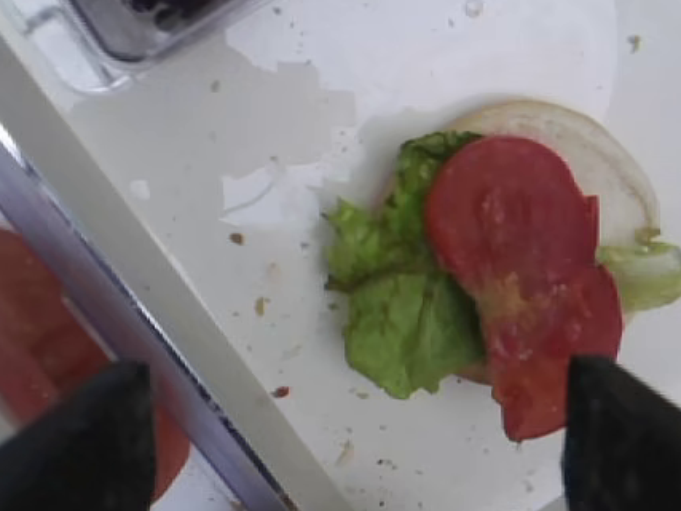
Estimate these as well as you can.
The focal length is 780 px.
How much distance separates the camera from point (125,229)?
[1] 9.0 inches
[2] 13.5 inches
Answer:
[1]
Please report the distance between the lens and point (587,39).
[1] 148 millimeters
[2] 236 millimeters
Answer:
[2]
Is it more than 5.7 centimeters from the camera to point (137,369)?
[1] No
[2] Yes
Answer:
[2]
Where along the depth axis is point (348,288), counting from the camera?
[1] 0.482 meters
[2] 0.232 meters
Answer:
[2]
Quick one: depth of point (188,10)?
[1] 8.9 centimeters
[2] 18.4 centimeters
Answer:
[2]
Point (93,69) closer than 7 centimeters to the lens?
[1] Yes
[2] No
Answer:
[2]
